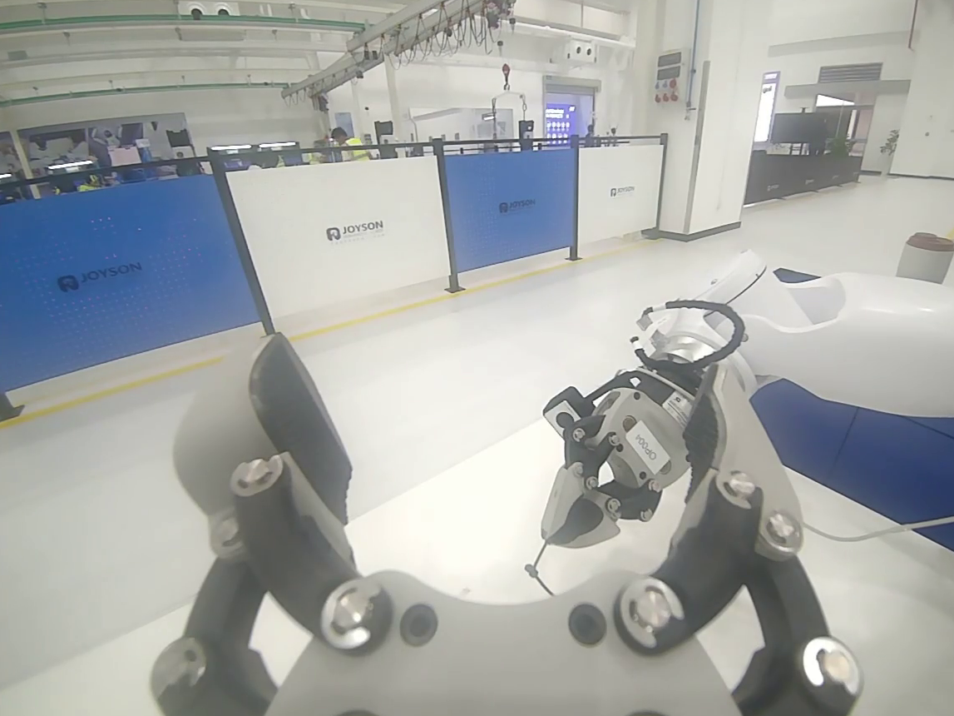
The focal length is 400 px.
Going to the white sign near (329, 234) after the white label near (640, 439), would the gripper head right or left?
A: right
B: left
B
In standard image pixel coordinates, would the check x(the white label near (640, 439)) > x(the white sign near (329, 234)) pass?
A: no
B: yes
B
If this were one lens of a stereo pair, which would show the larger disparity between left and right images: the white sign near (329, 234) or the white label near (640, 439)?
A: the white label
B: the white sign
A
